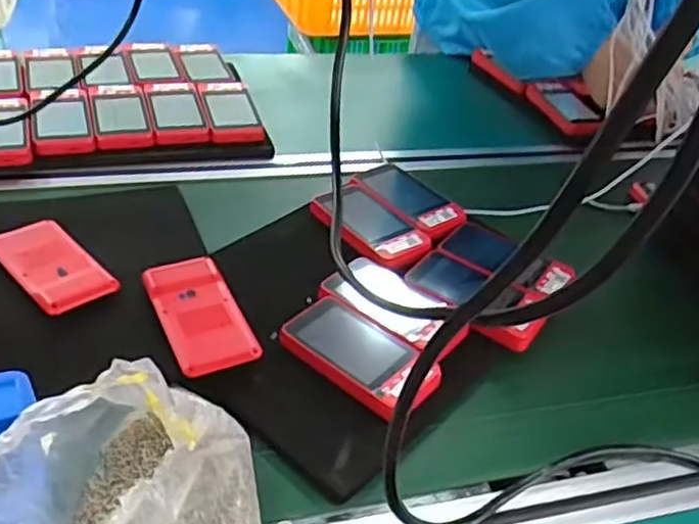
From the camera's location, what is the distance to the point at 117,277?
55.2 cm

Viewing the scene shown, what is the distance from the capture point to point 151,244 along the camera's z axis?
59.9 centimetres

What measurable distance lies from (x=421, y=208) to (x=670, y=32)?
51.4 cm

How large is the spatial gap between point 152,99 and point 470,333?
1.565 feet

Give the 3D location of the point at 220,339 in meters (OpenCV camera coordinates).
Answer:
(-0.100, 0.060, 0.511)

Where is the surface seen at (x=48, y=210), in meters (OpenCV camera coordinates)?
(-0.279, -0.047, 0.614)

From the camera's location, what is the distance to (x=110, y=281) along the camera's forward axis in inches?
21.16

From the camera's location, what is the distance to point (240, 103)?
0.83 metres

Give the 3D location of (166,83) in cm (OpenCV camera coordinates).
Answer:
(-22.8, -22.1, 83.2)

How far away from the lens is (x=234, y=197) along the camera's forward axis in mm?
694

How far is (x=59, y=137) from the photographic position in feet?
2.35

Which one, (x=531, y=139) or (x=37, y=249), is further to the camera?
(x=531, y=139)

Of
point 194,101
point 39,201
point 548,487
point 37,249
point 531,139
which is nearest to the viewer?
point 548,487

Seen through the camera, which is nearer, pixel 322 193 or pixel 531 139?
pixel 322 193

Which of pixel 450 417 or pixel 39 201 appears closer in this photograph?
pixel 450 417

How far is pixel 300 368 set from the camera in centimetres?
51.4

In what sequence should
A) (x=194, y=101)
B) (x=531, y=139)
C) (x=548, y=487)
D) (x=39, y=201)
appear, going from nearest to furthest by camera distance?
(x=548, y=487) → (x=39, y=201) → (x=194, y=101) → (x=531, y=139)

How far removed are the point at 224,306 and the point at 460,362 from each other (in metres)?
0.20

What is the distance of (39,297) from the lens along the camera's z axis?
51.2cm

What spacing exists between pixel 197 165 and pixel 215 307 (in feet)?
0.88

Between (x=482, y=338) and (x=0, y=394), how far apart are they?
367 mm

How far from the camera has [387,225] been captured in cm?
66.6

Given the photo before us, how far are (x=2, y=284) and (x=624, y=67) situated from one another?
2.297 feet
